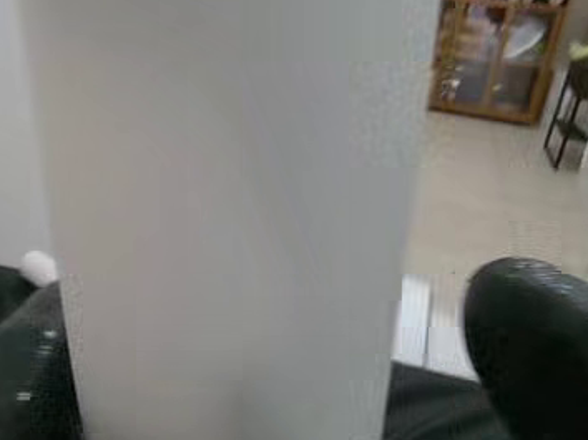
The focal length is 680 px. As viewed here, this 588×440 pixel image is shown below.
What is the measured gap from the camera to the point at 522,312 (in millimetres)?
85

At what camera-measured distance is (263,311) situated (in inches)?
2.29

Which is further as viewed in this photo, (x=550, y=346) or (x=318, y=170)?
(x=550, y=346)

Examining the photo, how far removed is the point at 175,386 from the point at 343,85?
30mm

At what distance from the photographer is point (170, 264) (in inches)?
2.23

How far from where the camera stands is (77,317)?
6.1cm

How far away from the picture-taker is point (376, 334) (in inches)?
2.56

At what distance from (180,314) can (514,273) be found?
52mm

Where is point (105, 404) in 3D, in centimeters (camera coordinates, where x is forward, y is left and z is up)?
(6.3, 1.8, -1.8)

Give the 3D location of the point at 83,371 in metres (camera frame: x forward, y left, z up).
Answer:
(0.063, 0.020, -0.014)

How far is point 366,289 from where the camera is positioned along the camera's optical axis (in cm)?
6.1

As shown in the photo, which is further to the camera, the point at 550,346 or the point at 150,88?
the point at 550,346

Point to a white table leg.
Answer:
(228, 181)

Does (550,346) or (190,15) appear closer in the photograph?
(190,15)

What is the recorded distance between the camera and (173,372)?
0.195ft

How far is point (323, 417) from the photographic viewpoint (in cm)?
6.4
